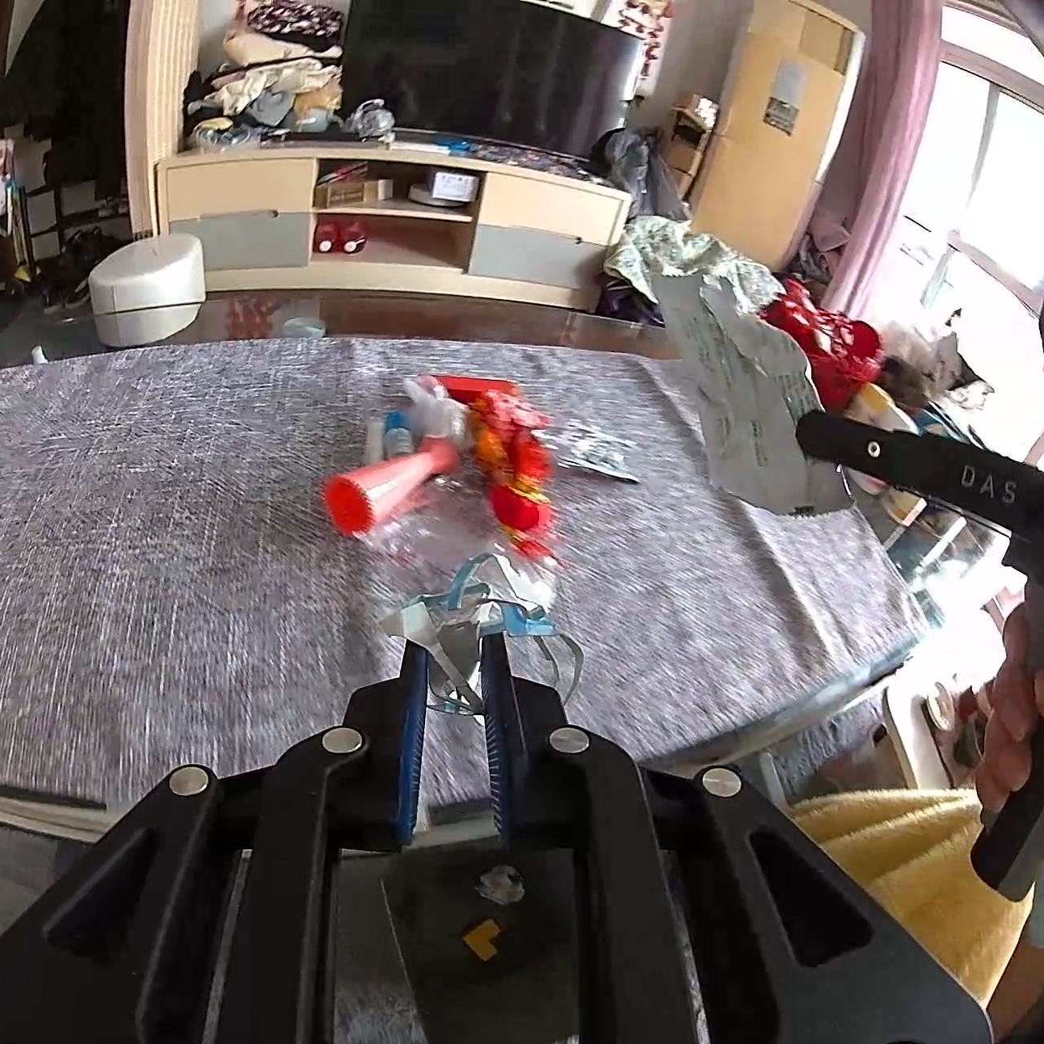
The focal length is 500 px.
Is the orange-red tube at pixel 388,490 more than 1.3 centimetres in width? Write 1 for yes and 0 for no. 1
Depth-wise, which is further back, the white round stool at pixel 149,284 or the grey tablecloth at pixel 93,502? the white round stool
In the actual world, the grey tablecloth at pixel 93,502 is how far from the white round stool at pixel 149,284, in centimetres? 96 centimetres
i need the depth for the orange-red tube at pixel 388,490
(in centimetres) 27 centimetres
